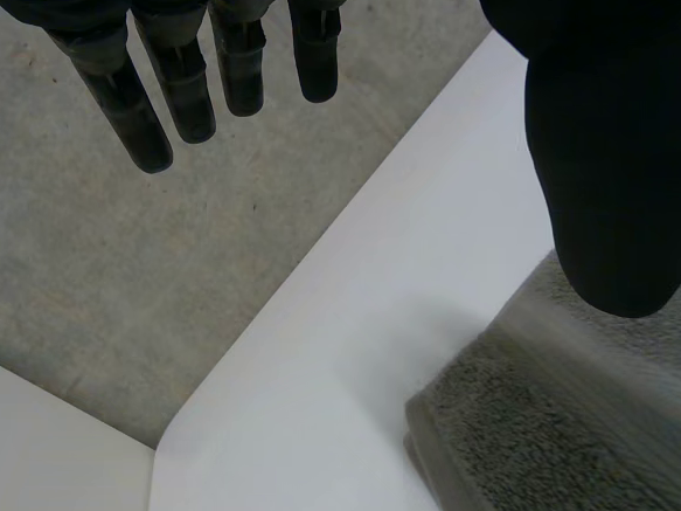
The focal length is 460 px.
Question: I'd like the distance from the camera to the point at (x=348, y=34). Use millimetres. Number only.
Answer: 629

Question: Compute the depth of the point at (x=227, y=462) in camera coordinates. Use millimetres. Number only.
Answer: 427

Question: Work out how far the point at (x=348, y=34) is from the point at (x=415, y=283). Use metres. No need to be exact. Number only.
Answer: 0.41

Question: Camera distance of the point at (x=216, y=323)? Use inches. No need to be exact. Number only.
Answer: 25

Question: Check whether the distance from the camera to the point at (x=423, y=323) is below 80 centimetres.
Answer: yes

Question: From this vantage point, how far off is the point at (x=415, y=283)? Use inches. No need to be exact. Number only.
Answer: 15

